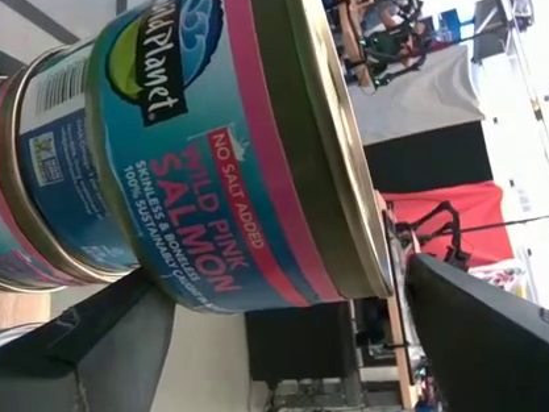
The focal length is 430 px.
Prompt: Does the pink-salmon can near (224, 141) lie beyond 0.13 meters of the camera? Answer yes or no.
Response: No.

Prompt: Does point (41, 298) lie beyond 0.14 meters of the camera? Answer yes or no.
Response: Yes.

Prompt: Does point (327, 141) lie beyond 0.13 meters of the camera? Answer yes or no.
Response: No.

